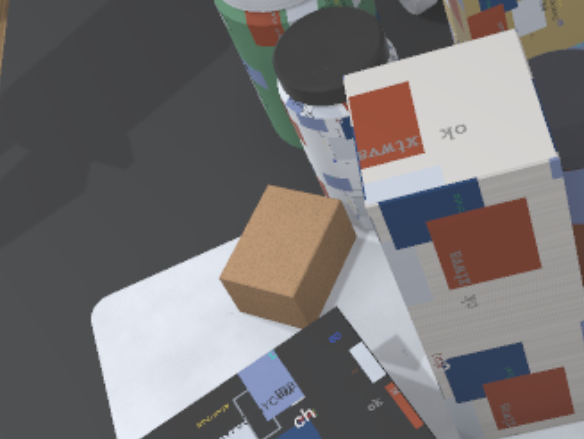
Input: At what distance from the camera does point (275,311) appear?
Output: 619 mm.
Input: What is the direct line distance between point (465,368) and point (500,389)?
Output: 29 mm.
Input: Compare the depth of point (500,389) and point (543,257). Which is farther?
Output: Point (500,389).
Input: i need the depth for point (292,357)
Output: 547 mm.
